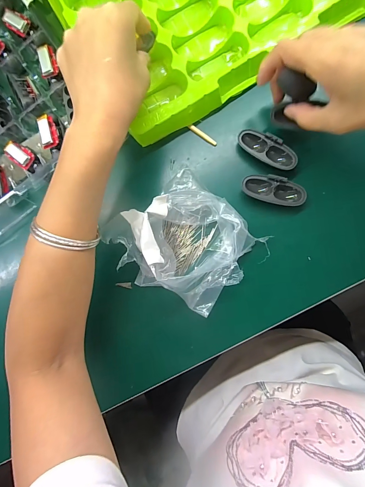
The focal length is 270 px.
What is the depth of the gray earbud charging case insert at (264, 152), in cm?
29.6
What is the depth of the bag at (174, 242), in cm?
29.0
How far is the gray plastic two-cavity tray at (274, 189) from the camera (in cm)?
29.6
